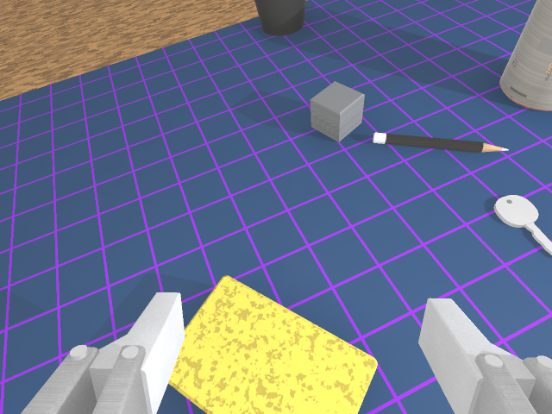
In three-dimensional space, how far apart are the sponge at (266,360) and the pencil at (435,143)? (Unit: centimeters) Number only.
23.8
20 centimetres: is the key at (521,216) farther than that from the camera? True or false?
true
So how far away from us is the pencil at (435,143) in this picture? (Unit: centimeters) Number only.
31.2
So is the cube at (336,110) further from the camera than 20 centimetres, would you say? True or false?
true
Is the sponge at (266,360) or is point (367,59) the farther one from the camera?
point (367,59)
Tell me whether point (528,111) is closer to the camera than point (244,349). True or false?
false
